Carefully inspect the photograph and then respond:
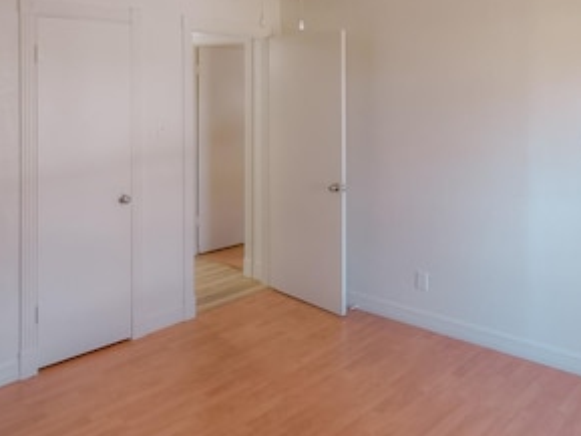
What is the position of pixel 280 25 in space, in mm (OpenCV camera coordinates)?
(-88, -1564, 4545)

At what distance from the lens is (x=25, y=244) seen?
3.18 meters

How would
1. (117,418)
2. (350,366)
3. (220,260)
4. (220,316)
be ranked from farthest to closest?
(220,260)
(220,316)
(350,366)
(117,418)

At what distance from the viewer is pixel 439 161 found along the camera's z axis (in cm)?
378

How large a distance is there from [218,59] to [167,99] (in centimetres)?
198

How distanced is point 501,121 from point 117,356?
269cm

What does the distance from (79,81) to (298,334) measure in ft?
6.91

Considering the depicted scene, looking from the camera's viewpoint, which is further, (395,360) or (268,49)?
(268,49)

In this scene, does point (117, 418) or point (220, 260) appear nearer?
point (117, 418)

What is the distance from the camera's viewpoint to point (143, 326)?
3.86 meters

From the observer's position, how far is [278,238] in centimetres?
461

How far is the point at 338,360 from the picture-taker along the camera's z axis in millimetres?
3542

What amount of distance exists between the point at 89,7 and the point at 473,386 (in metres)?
3.03

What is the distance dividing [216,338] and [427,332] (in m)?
1.39

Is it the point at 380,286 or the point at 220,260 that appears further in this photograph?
the point at 220,260

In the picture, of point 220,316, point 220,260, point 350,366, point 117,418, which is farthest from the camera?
point 220,260

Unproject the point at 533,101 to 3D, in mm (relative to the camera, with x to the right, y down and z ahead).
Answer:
(1380, -679, 3357)

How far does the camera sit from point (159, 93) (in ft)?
12.3

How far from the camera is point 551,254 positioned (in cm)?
345

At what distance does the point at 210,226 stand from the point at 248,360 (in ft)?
8.26

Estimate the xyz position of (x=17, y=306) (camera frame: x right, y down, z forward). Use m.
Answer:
(-1.53, 0.48, 3.21)

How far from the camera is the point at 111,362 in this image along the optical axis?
3485mm

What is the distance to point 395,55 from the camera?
12.7 feet
